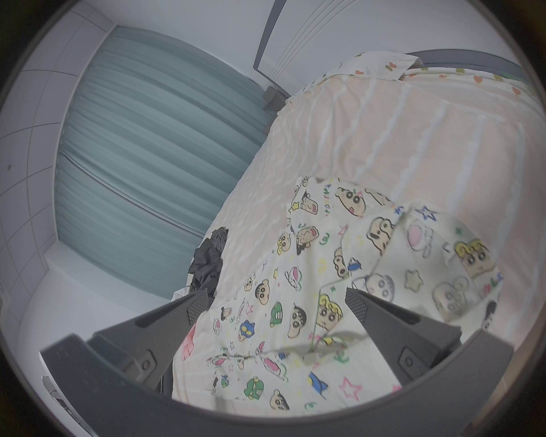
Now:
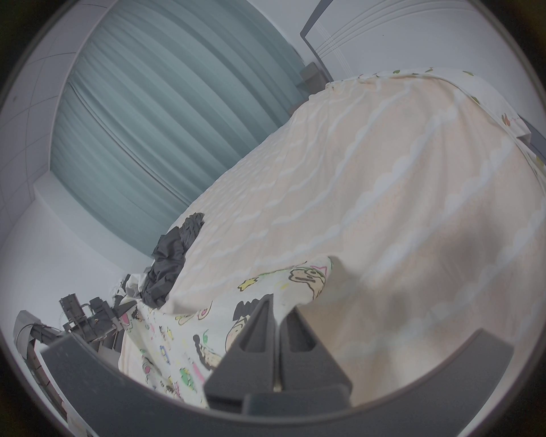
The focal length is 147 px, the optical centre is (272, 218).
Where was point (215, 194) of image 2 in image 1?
[228, 211]
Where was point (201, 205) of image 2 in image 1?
[220, 221]
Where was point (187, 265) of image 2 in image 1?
[226, 259]
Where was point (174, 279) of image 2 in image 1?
[218, 274]
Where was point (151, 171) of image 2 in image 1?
[161, 216]
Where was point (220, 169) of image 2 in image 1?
[223, 196]
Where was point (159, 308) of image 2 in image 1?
[209, 307]
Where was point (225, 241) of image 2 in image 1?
[254, 219]
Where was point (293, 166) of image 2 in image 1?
[283, 157]
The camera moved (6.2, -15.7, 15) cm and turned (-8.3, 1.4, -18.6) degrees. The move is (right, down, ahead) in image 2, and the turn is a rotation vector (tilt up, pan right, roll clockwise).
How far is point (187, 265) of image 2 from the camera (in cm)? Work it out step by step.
Same point in image 1: (226, 259)
Lens distortion: too large to triangulate
Depth ~ 47.4 cm
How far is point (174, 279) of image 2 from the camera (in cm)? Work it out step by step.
Same point in image 1: (218, 274)
Lens distortion: too large to triangulate
Depth ~ 46.6 cm
